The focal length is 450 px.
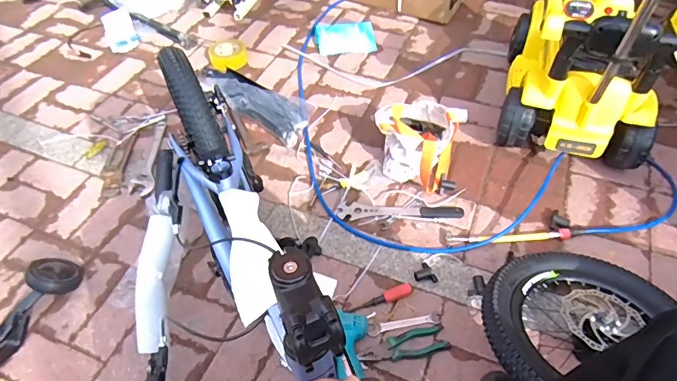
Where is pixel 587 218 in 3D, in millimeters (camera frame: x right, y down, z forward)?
(615, 69, 1103)

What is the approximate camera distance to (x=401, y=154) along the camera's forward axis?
3.854 ft

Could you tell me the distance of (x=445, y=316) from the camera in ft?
3.10

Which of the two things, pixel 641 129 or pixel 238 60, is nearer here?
pixel 641 129

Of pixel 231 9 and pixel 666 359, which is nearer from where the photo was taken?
pixel 666 359

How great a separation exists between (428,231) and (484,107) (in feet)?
1.70

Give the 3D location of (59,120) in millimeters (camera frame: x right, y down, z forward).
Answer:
(-895, -225, 1430)

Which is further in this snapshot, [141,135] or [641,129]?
[141,135]

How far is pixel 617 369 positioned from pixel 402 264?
0.58 m

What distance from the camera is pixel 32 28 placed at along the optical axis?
72.11 inches

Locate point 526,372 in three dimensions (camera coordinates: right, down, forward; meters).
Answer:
(0.312, 0.301, 0.740)

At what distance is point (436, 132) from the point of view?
1.25 metres

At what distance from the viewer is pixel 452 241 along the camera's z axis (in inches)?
42.42

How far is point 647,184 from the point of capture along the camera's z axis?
46.18 inches

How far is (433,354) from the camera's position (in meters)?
0.90

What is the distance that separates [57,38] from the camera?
1759mm

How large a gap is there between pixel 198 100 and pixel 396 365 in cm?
64.6

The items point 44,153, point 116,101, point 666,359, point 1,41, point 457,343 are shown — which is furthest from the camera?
point 1,41

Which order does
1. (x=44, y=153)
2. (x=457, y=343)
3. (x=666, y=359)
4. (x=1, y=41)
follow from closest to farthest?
(x=666, y=359), (x=457, y=343), (x=44, y=153), (x=1, y=41)

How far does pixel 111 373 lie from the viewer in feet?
2.95

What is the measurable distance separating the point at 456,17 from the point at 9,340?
5.752ft

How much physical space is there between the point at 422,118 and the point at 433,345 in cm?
60.5

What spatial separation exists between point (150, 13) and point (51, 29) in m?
0.39
